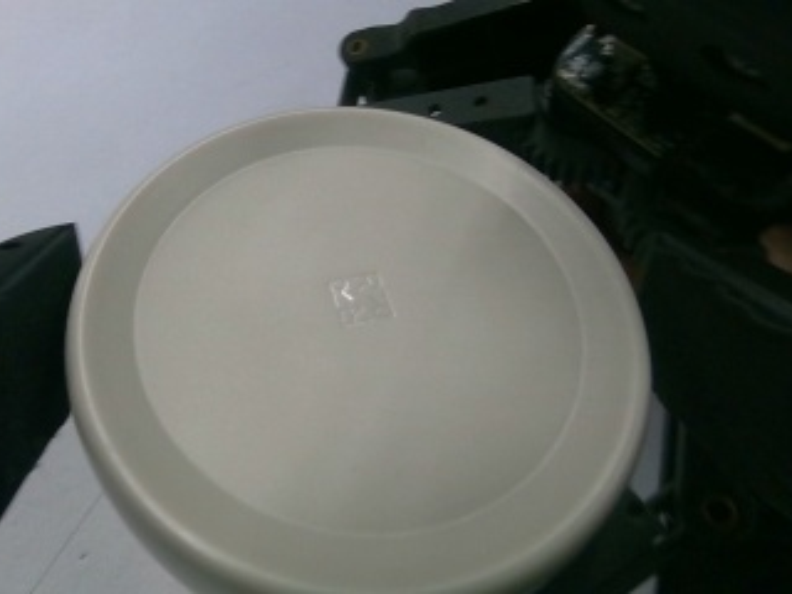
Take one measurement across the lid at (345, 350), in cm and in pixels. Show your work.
Physical span: about 7.7 cm
Opposite edges: (68, 346), (644, 355)
Span in the image = sqrt((644 - 68)^2 + (355 - 346)^2) = 576 px
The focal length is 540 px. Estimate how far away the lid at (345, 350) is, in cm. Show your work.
Depth = focal length * physical span / span in the image = 540 * 7.7 / 576 = 7.2 cm
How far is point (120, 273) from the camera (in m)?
0.076
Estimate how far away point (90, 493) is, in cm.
20.7
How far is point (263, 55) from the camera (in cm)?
35.5
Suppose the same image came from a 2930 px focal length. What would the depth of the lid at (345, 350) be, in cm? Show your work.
Depth = focal length * physical span / span in the image = 2930 * 7.7 / 576 = 39.2 cm
